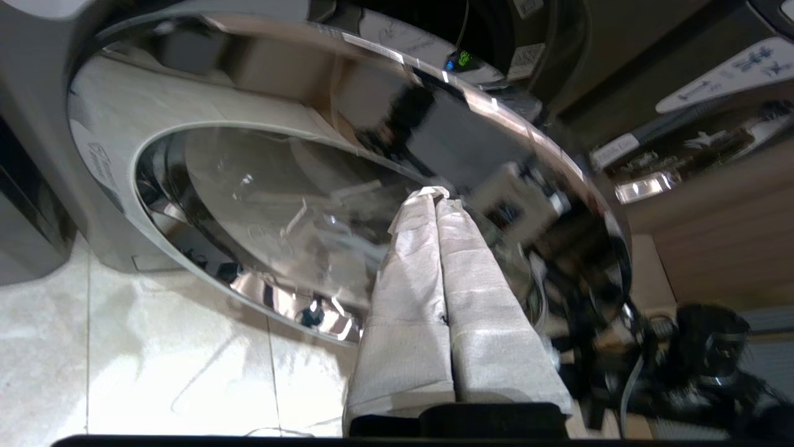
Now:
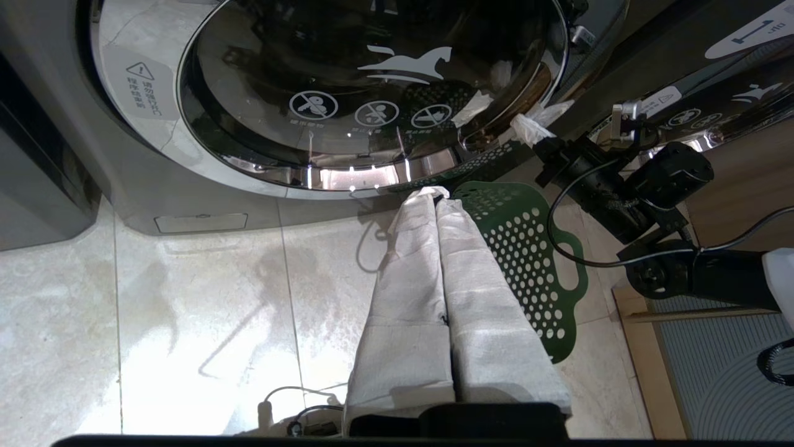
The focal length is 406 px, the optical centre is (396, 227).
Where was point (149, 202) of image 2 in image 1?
[128, 241]
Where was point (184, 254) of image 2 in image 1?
[160, 292]
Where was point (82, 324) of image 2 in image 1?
[49, 366]
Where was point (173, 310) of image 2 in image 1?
[147, 349]
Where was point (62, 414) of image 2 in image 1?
out of view
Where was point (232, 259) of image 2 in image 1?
[210, 296]
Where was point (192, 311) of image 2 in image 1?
[167, 350]
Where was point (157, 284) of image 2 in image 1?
[132, 322]
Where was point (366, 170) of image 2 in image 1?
hidden
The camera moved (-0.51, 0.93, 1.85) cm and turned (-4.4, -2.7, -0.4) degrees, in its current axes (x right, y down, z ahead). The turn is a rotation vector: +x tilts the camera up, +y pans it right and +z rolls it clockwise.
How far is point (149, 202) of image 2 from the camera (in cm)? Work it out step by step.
Match in image 1: (128, 241)
Lens distortion: small
Without the rotation = (128, 241) rotated by (4.4, 2.7, 0.4) degrees = (155, 208)
Parallax in x = 155 - 149 = 6 px, too small to triangulate
Estimated depth ~ 61.0 cm
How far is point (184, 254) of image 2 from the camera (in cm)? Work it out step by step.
Match in image 1: (160, 292)
Lens distortion: small
Without the rotation = (160, 292) rotated by (4.4, 2.7, 0.4) degrees = (187, 258)
Parallax in y = 258 - 254 = 4 px, too small to triangulate
Estimated depth ~ 89.3 cm
